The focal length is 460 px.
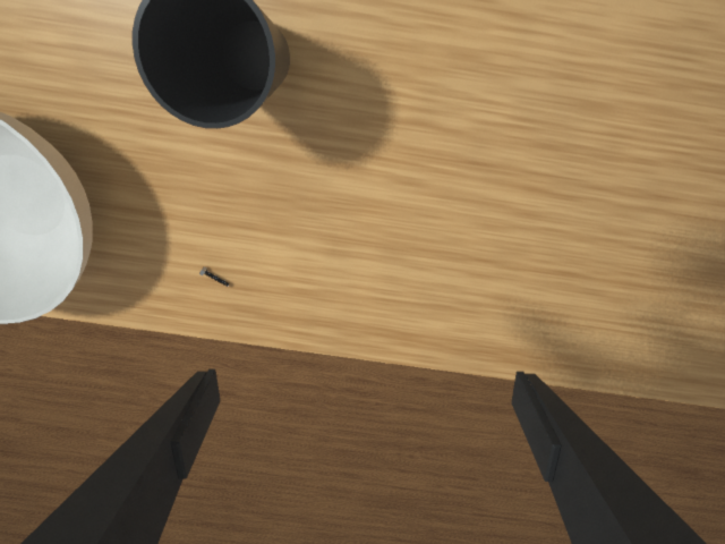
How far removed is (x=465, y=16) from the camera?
33.0 cm

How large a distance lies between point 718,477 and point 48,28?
1961 millimetres

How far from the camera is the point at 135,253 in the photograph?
16.22 inches

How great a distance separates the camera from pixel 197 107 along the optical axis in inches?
10.76

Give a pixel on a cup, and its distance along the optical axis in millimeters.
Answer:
(209,58), 319 millimeters

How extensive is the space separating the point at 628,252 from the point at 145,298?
0.434 metres

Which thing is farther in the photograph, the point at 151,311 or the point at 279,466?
the point at 279,466

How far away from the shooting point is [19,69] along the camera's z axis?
0.352 m

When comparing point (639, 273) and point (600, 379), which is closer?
point (639, 273)

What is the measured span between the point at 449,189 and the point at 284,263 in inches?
6.13

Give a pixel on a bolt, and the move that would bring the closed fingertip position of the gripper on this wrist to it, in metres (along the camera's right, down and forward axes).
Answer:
[213,277], offset (-0.134, -0.028, 0.280)

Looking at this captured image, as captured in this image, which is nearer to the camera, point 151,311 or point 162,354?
point 151,311

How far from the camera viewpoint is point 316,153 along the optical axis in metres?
0.372

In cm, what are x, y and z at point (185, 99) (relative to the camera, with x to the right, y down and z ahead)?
(-10.3, -10.1, 27.1)

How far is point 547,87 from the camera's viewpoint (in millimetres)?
348

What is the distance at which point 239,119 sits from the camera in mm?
254

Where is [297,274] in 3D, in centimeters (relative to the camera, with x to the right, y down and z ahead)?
(-5.9, 0.3, 41.7)

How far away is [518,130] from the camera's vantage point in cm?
36.1

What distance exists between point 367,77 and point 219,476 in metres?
1.516
